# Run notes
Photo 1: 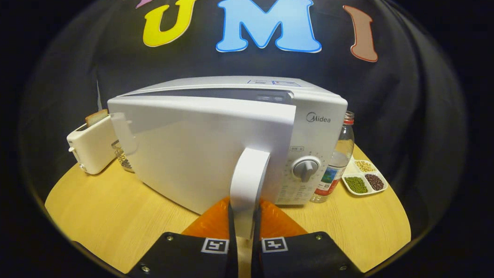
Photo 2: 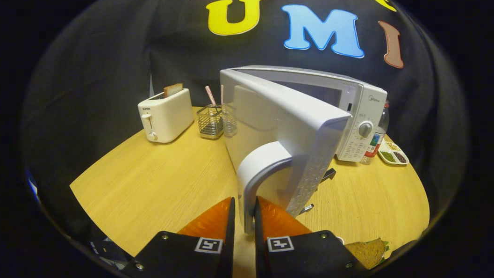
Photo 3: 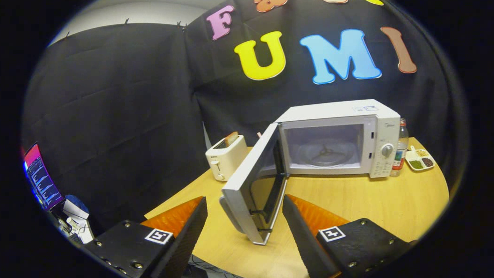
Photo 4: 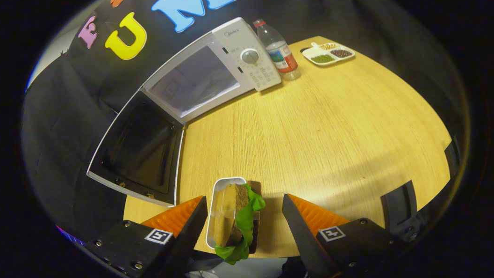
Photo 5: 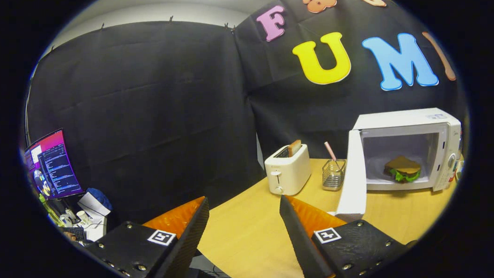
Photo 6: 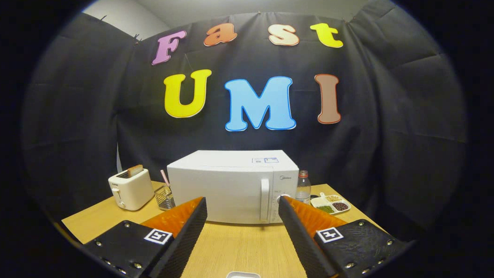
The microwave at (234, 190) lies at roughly 16in from the camera.
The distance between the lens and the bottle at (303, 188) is 17in.
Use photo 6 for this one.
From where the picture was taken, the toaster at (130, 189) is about 17in away.
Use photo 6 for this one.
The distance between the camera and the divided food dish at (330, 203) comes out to 20in.
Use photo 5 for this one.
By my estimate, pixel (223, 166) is 36in from the camera.
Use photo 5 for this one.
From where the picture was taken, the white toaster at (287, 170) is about 19in away.
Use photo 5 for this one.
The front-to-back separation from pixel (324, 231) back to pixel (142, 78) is 22in.
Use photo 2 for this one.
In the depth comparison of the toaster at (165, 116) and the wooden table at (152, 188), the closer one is the wooden table.
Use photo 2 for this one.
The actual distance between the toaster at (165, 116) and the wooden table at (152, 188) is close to 10in.
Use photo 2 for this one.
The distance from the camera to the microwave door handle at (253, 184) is 4in.
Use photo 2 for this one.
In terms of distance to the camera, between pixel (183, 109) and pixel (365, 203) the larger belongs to pixel (183, 109).
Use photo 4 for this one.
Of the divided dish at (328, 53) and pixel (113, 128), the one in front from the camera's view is pixel (113, 128).
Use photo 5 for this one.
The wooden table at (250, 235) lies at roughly 14in from the camera.
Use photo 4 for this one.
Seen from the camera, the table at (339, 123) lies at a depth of 10in.
